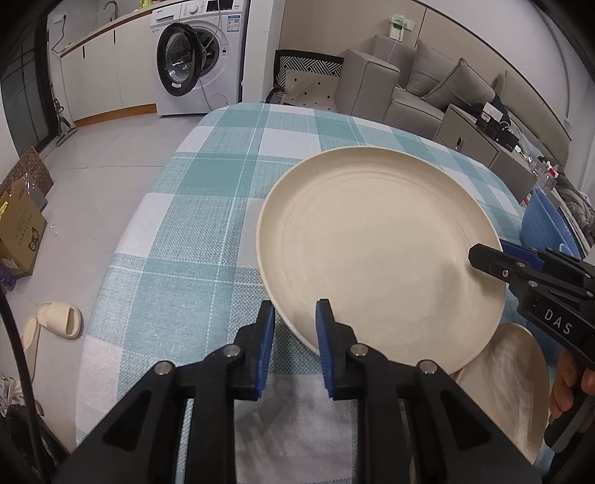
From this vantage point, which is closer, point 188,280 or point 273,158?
point 188,280

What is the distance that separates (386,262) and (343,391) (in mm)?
117

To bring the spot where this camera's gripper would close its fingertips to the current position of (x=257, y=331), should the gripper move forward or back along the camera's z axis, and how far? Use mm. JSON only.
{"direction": "back", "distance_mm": 41}

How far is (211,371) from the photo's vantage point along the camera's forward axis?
0.06 metres

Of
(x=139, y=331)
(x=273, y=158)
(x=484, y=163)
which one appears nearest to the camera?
(x=139, y=331)

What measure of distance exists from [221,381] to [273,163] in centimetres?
22.3

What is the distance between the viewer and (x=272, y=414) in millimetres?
105

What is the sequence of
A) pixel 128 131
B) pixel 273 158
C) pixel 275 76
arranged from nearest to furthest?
pixel 273 158 → pixel 128 131 → pixel 275 76

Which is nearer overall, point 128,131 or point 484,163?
point 484,163

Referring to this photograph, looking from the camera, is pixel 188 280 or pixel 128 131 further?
pixel 128 131

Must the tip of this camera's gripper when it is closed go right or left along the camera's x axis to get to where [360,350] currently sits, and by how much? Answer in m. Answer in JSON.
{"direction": "right", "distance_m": 0.024}

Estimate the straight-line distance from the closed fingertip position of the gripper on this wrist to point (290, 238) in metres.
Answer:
0.05

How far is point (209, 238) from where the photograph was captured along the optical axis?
170 mm

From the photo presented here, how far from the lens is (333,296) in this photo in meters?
0.15

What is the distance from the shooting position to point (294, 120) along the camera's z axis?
0.32 metres

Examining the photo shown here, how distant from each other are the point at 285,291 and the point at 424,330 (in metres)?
0.10

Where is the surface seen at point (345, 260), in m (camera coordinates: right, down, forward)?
(0.036, 0.009, 0.162)

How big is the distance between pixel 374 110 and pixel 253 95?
74.3 centimetres

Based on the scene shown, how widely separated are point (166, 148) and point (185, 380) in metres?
1.28

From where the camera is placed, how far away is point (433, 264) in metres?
0.16

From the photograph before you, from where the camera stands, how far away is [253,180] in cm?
21.8

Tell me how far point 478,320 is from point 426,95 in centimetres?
168.9

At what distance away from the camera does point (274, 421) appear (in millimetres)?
103

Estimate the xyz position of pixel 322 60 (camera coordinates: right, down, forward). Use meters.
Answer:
(0.203, -1.446, 1.317)

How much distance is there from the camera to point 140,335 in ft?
0.38

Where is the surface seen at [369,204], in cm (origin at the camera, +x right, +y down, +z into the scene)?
(6.4, -3.7, 18.9)

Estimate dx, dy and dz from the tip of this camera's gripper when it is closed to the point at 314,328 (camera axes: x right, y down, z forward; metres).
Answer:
(0.012, 0.014, 0.001)
